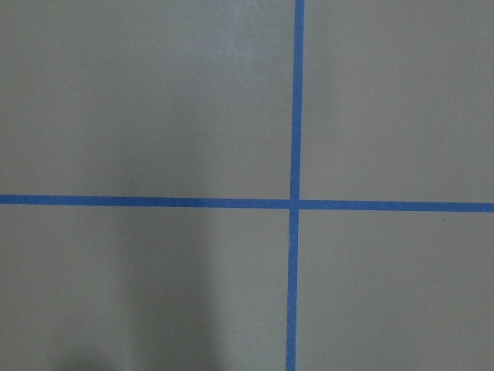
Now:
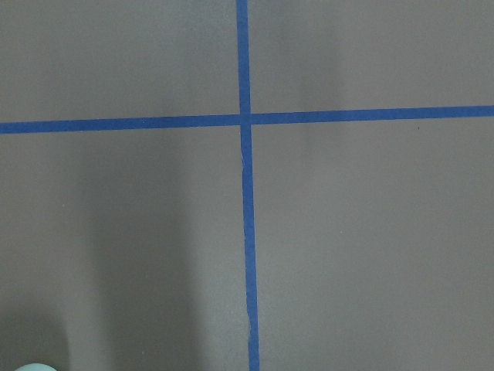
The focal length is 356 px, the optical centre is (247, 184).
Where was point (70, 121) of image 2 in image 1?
[144, 197]
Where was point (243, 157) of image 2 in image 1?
[290, 236]
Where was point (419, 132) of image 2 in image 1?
[444, 223]
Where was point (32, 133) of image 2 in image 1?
[110, 205]
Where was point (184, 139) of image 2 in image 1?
[240, 218]
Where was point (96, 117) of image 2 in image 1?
[166, 195]
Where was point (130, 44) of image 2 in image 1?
[200, 135]
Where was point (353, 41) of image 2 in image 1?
[389, 142]
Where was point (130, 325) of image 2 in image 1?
out of view
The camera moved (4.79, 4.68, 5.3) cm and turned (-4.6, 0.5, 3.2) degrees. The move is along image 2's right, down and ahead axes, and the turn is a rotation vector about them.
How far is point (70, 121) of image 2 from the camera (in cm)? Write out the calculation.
Same point in image 1: (144, 197)
Lens distortion: small
With the camera's turn undone = (144, 197) rotated by (4.6, -0.5, -3.2) degrees = (141, 174)
Parallax in x = 141 - 70 = 71 px
Pixels from centre = 141 - 247 = -106 px
Depth = (focal length · move right - pixels from centre · move ahead) / parallax = (356 · 4.79 - (-106) · 5.3) / 71 = (1705.24 - (-561.8)) / 71 = 2267.04 / 71 = 31.9 cm
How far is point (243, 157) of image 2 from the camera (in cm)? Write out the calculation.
Same point in image 1: (290, 236)
Lens distortion: small
With the camera's turn undone = (290, 236) rotated by (4.6, -0.5, -3.2) degrees = (289, 205)
Parallax in y = 205 - 157 = 48 px
Pixels from centre = 205 - 184 = 21 px
Depth = (focal length · move down - pixels from centre · move ahead) / parallax = (356 · 4.68 - 21 · 5.3) / 48 = (1666.08 - 111.3) / 48 = 1554.78 / 48 = 32.4 cm
